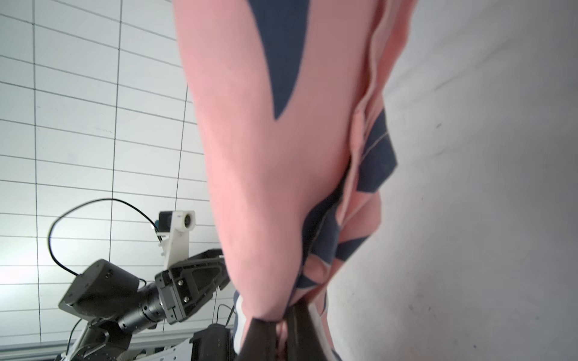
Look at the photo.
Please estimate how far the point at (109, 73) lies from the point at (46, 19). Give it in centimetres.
They're about 14.7 cm apart.
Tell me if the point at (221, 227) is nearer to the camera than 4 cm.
No
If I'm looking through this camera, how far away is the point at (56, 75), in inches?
Its depth is about 19.6 in.
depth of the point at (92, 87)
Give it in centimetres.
About 52.2 cm from the camera.
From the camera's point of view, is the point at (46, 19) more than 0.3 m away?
Yes
